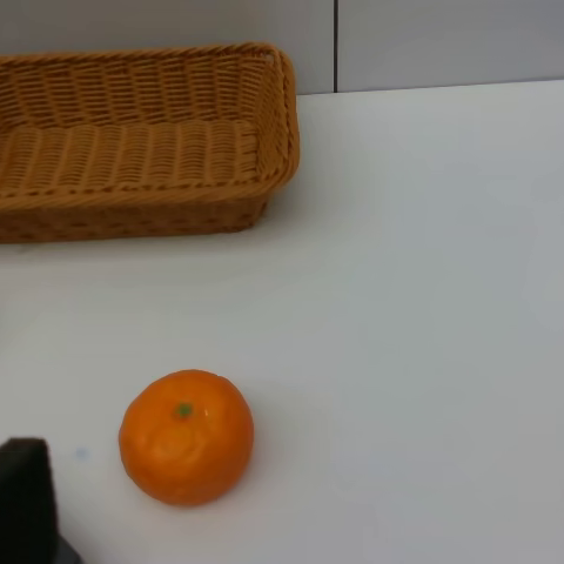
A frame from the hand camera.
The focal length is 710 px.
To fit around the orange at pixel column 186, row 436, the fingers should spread 2.9 inches.
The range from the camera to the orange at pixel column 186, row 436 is 14.6 inches.
